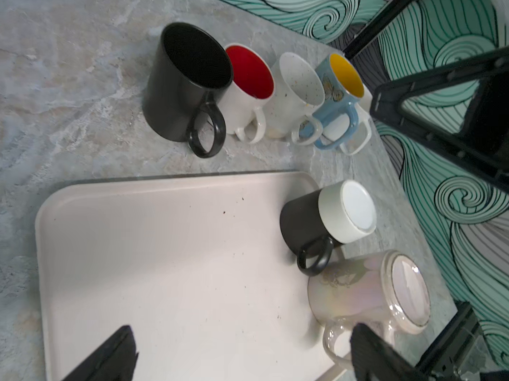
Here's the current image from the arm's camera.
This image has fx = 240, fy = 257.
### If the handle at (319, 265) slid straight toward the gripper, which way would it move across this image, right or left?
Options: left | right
left

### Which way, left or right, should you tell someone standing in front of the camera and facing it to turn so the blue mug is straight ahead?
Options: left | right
left

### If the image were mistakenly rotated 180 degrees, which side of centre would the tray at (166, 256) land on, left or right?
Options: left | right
right

